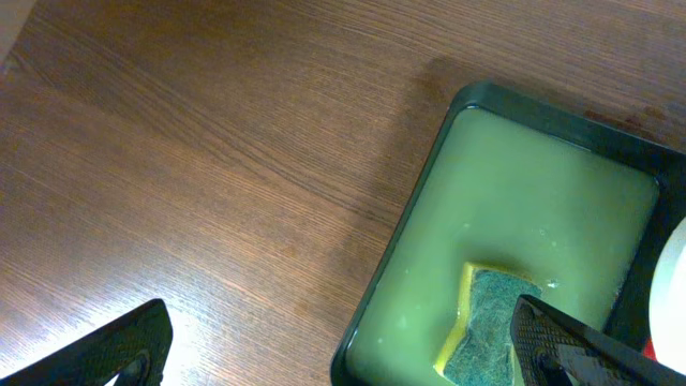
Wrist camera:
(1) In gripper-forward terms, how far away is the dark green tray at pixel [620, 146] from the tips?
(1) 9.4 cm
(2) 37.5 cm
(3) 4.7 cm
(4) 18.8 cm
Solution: 4
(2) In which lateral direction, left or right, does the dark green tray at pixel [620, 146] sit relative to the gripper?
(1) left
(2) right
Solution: 2
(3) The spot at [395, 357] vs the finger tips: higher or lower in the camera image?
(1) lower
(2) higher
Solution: 1
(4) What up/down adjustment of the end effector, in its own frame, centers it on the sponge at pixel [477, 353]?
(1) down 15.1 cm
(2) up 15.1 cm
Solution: 1
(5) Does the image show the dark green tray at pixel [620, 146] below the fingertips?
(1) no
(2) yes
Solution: 1
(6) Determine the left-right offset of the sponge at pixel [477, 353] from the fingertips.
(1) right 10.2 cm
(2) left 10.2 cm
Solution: 1
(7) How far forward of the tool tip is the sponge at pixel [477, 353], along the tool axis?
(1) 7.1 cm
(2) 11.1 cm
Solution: 2
